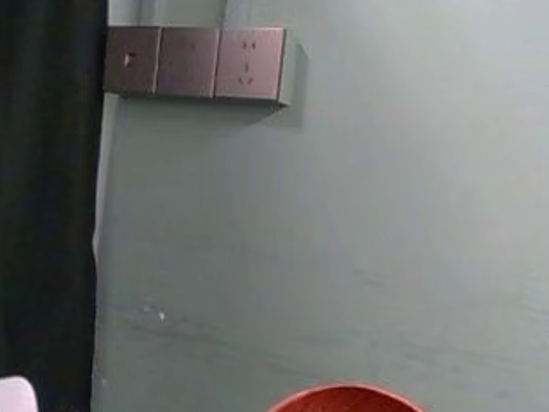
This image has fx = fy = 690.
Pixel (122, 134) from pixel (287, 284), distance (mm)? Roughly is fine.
317 mm
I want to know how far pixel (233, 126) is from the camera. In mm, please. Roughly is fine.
878 mm
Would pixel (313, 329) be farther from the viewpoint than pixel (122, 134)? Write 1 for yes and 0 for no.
0
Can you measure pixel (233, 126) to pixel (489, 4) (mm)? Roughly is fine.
335 mm
